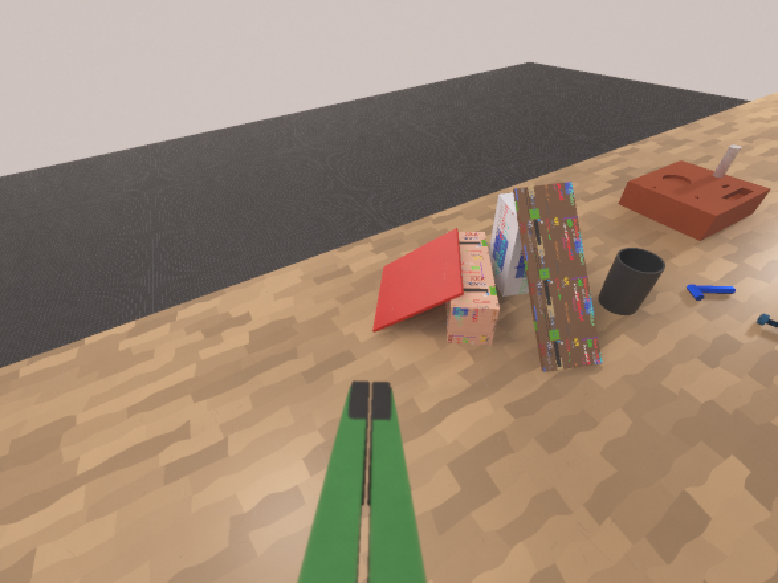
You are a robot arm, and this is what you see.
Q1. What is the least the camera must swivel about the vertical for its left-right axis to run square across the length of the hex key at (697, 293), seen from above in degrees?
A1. 82

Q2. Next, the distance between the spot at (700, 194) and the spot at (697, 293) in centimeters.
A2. 17.6

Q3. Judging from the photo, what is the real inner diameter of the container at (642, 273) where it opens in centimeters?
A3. 3.6

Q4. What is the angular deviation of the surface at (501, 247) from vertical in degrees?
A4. 0

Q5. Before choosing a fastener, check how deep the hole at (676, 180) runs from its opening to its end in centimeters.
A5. 0.5

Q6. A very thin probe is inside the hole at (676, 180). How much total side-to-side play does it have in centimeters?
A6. 3.4

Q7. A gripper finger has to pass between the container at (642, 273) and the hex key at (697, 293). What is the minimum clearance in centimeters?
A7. 5.9

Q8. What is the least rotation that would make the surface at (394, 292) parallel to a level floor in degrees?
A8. 35

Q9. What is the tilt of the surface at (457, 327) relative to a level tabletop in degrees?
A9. 90

